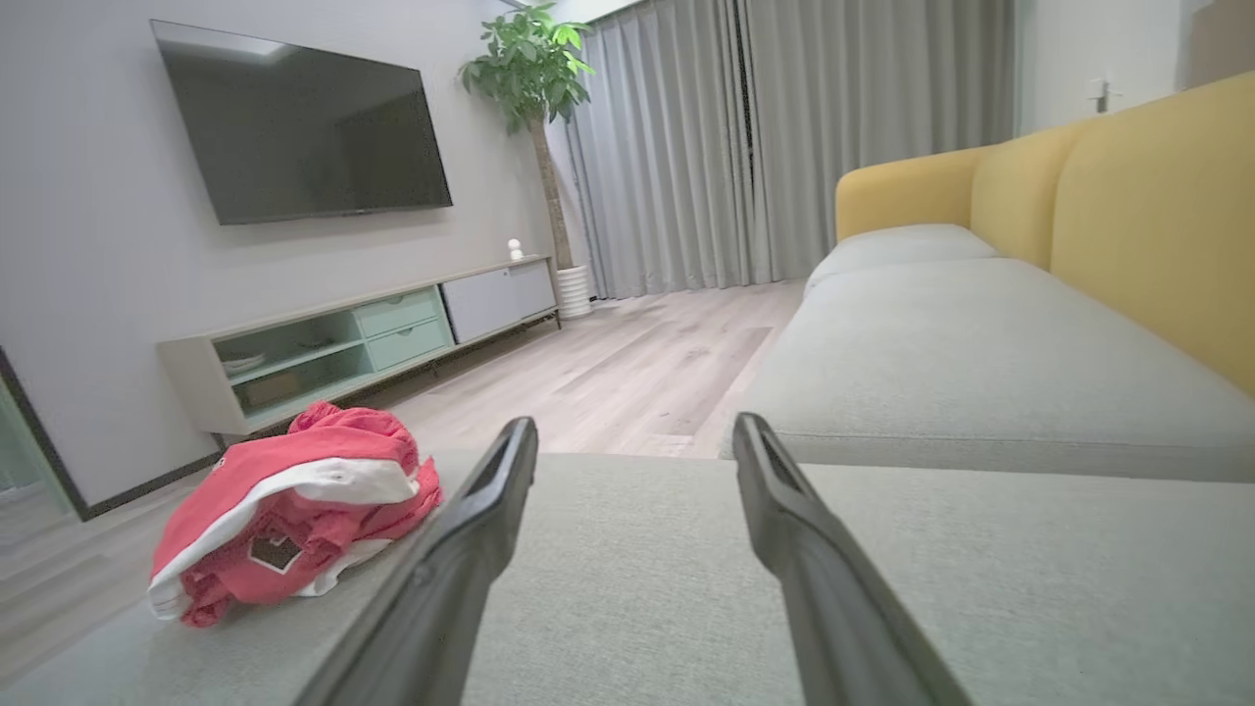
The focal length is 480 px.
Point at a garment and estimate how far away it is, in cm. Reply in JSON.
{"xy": [295, 495], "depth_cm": 33.4}
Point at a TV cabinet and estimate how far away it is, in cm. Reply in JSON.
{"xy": [363, 337], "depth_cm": 201.4}
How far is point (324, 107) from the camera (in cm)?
209.4
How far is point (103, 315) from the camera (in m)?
1.546
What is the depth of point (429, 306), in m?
2.301
